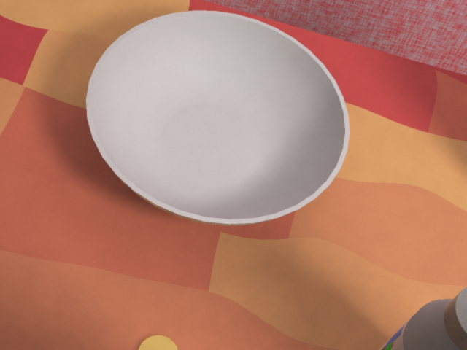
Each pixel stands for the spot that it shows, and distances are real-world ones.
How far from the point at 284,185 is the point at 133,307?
0.123m

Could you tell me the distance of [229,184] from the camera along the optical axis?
1.556ft

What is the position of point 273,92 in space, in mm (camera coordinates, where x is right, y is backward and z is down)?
(28, -509, -57)

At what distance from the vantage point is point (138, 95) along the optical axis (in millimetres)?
488

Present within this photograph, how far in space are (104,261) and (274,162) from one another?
131 mm

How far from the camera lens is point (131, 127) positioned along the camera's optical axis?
18.77 inches

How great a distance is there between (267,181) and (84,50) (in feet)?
0.531

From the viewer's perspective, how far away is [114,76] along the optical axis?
0.472m

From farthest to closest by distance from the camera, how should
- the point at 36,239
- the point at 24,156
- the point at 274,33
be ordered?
the point at 274,33, the point at 24,156, the point at 36,239

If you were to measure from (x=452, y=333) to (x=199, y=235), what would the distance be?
175mm

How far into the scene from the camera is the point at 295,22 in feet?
2.464

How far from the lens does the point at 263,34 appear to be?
50.3 centimetres

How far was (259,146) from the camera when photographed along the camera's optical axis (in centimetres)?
49.5

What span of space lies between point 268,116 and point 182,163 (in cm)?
7.3

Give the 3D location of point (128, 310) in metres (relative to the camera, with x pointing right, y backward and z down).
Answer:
(-0.060, -0.421, 0.077)

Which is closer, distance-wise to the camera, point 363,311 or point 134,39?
point 363,311

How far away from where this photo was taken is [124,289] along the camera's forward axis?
0.427 metres

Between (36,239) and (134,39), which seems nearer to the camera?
(36,239)

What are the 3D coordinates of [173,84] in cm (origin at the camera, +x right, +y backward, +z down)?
(-4.1, -50.4, -6.2)

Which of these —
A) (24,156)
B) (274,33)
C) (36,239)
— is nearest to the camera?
(36,239)

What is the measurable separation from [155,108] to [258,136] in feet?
0.236

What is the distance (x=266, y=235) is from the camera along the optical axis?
463 millimetres

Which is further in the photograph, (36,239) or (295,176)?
(295,176)
